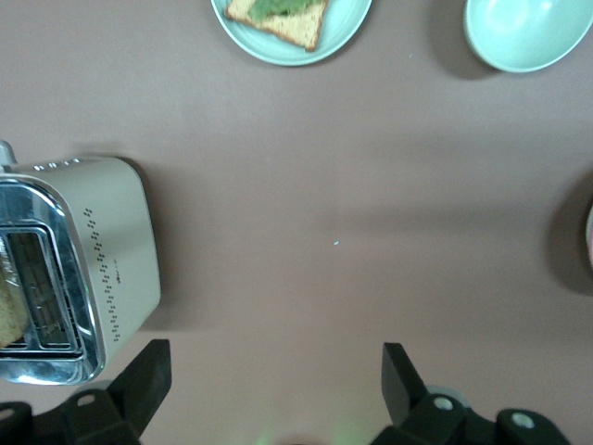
Tell me how to nudge the arm so it's aiming right at the blue plate at pixel [345, 14]. Answer in mm.
right by 65 mm, then up by 294 mm
Estimate how far from the lens the blue plate at pixel [345, 14] is. Answer in mm.
about 431 mm
